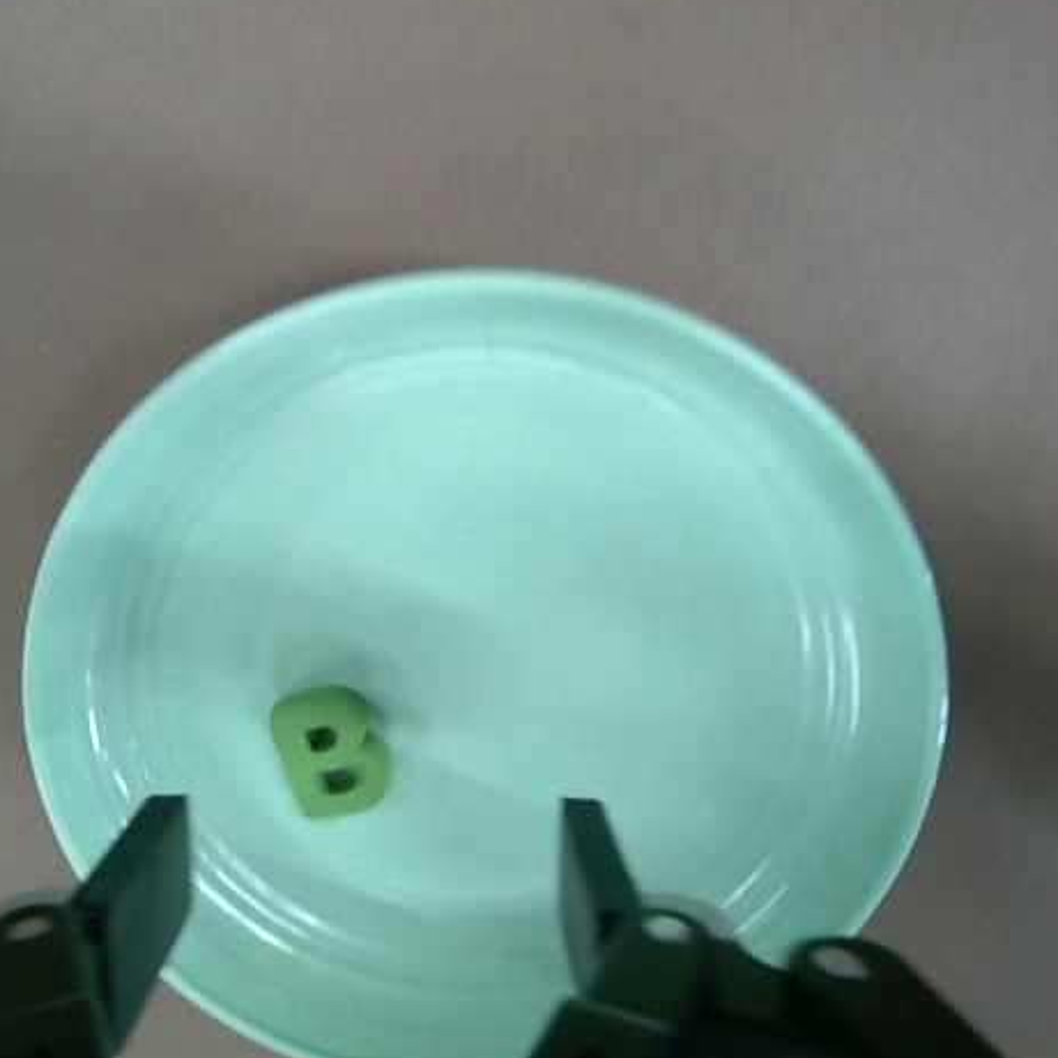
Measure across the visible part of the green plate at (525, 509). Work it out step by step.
Real size ≈ 19.2 cm
Opposite edges: (55, 829), (888, 489)
Size in pixels = √((888 - 55)² + (829 - 489)²) = 900 px
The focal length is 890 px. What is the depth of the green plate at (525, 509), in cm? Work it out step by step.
Distance from the camera = focal length × real size / size in pixels = 890 × 19.2 / 900 = 19.0 cm
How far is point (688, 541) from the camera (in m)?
0.198
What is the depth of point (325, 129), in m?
0.182
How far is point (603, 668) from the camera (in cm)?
20.9
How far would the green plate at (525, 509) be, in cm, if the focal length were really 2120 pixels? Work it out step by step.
Distance from the camera = focal length × real size / size in pixels = 2120 × 19.2 / 900 = 45.2 cm
